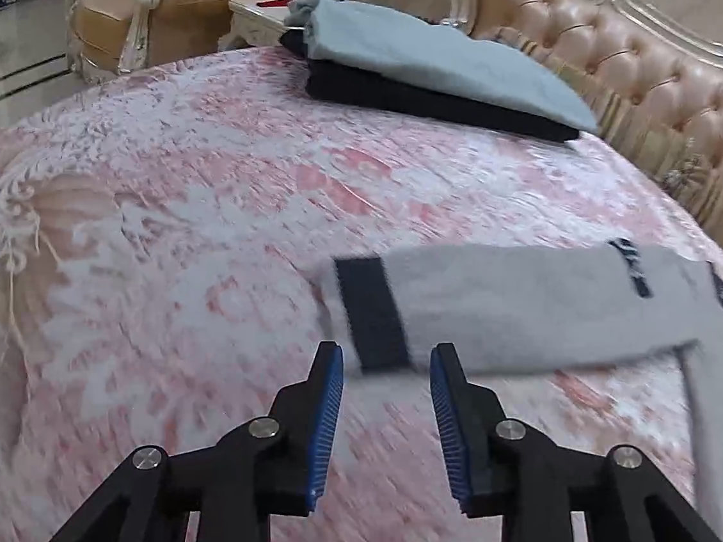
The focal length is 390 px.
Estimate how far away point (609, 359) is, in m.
0.231
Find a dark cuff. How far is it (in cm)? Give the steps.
Position in the image: (373, 315)
Endpoints: (347, 320), (397, 307)
Size in pixels = √((397 - 347)² + (320 - 307)²) = 52 px
Physical size ≈ 2.7 cm
Distance from the camera = focal length · physical size / size in pixels = 390 · 2.7 / 52 = 20.2 cm
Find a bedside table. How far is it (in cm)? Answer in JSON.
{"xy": [256, 15], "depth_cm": 98.9}
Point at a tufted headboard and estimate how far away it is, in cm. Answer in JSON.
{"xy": [711, 129], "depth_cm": 71.2}
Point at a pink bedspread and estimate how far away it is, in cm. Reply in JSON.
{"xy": [132, 194], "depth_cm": 20.3}
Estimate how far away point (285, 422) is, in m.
0.082
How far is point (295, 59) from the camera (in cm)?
39.3
